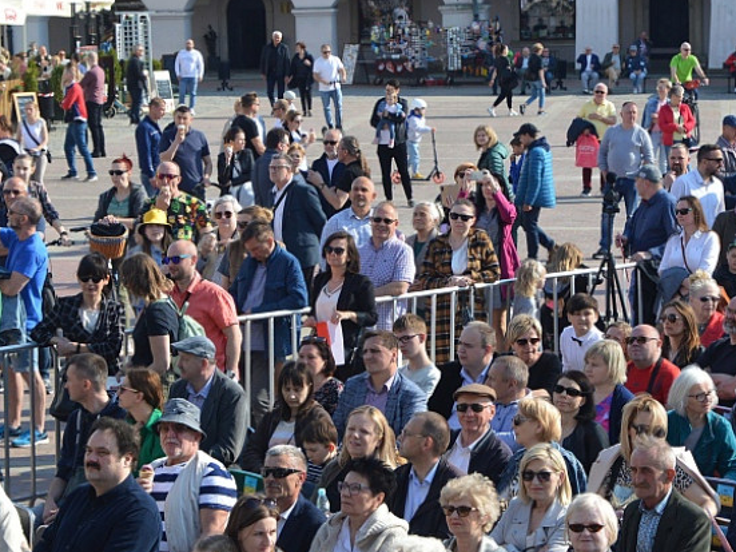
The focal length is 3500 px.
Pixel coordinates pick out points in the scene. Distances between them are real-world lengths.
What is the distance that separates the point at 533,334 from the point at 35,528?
350 cm

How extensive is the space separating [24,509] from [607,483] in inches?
117

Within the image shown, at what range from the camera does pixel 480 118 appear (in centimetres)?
7099

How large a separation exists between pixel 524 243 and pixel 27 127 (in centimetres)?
1017

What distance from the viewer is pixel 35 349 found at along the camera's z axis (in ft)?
71.8

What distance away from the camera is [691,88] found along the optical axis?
59926mm

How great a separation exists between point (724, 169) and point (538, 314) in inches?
325

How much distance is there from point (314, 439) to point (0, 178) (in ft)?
46.9

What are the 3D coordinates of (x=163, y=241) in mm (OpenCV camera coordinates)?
(-1507, -256, 25784)

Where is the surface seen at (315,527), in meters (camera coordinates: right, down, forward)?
(-0.23, 1.11, 15.41)

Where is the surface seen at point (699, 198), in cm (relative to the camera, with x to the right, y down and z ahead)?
(262, -61, 2767)

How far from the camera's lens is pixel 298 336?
2203 centimetres

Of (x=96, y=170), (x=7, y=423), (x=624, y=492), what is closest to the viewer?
(x=624, y=492)

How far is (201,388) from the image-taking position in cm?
1843

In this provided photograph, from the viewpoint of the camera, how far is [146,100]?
72441mm

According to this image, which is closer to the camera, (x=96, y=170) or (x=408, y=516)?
(x=408, y=516)

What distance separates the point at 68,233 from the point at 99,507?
2665 centimetres

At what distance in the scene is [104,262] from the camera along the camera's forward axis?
22.2 meters

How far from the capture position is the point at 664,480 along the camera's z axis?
14.5 m

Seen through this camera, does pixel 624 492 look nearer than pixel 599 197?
Yes

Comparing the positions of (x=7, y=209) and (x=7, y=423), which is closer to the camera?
(x=7, y=423)

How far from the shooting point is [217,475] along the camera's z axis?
1584 cm

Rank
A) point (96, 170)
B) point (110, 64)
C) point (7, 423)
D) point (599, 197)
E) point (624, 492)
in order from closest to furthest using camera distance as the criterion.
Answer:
point (624, 492) → point (7, 423) → point (599, 197) → point (96, 170) → point (110, 64)
